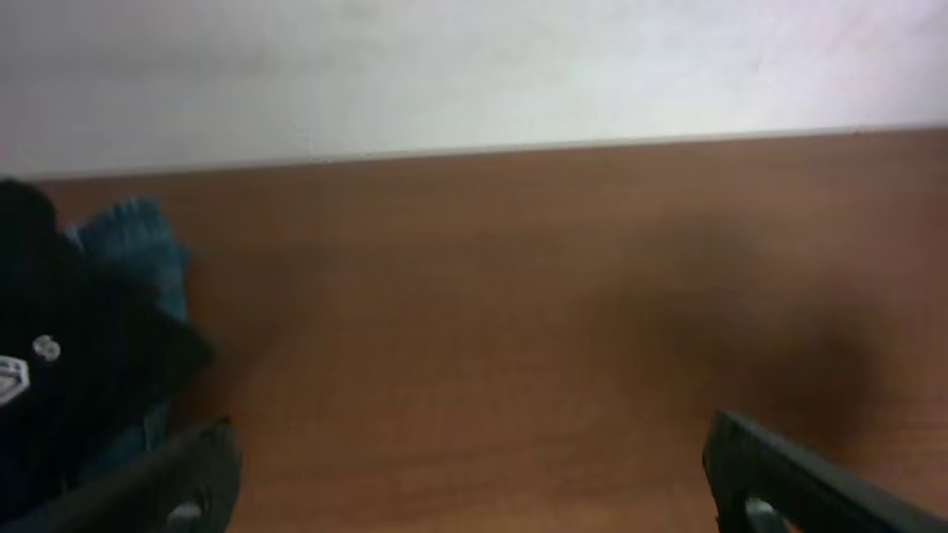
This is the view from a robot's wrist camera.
Query: How far must the arm move sideways so the gripper is aligned with the black garment seen at (86, 400), in centimetres?
Result: left: 23
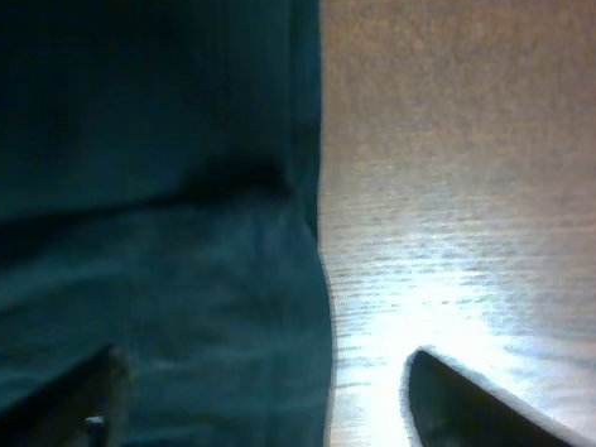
Query: How far must the arm move sideways so the gripper is aligned with the garment seen at (95, 124), in centimetres?
Result: left: 6
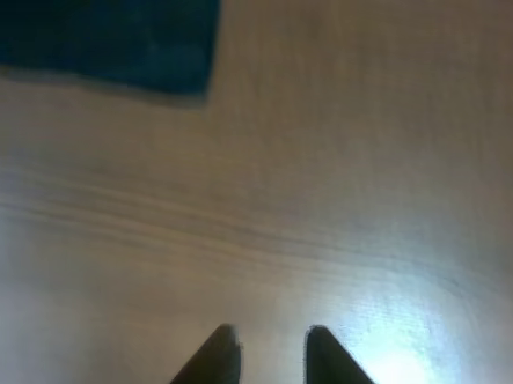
Query: How far must the arm move sideways so the gripper is aligned with the black garment seen at (132, 42), in centimetres?
Result: left: 9
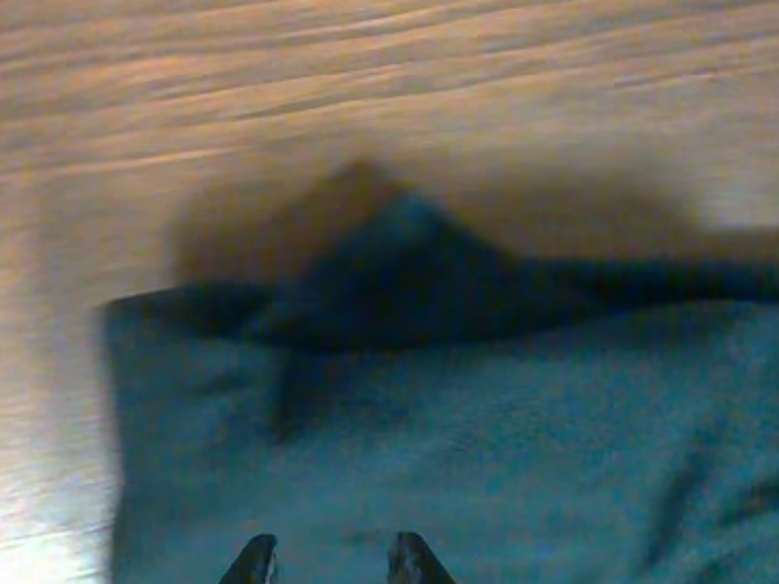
Query: How far must the arm move sideways so the gripper is aligned with the garment seen at (694, 450), in centimetres?
Result: right: 7
